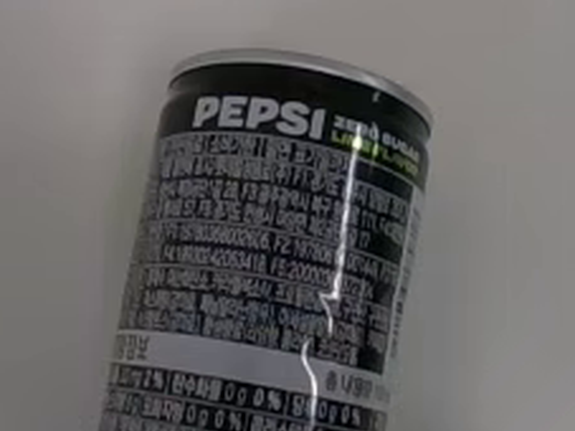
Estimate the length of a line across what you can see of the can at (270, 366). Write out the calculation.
Physical span ≈ 5.0 cm
Edge pixels: (117, 339), (391, 388)
Apparent span = √((391 - 117)² + (388 - 339)²) = 278 px
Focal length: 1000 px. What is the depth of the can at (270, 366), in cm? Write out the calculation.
Distance = focal length · physical span / apparent span = 1000 · 5.0 / 278 = 18.0 cm
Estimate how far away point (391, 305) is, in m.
0.179
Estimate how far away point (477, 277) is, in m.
0.212
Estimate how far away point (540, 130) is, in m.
0.217
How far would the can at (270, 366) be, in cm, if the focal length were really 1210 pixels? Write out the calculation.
Distance = focal length · physical span / apparent span = 1210 · 5.0 / 278 = 21.8 cm
